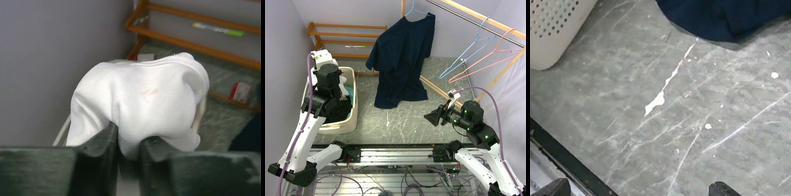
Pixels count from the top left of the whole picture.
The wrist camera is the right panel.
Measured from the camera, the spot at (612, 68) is 20.6 inches away.
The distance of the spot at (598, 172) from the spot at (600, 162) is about 0.6 inches.
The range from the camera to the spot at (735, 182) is 15.1 inches.
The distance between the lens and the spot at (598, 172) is 18.3 inches.
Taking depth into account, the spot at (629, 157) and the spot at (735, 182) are 5.6 inches apart.
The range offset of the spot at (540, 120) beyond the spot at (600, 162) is 3.1 inches.
